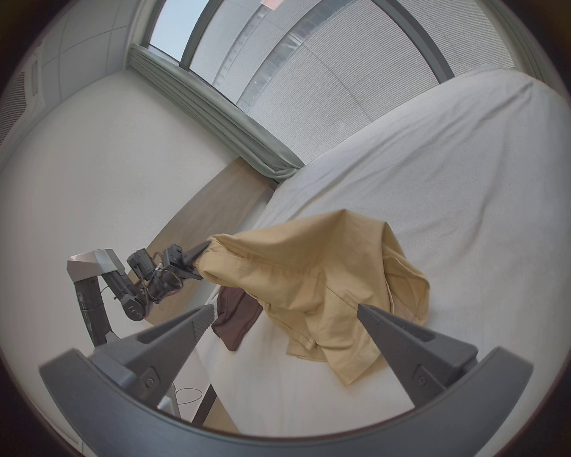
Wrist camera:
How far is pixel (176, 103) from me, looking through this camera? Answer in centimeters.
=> 106.0
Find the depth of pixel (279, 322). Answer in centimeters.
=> 33.2
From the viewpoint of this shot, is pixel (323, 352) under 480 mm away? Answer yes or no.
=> Yes
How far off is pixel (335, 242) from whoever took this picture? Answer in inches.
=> 10.2
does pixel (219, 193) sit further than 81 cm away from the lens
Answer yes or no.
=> Yes
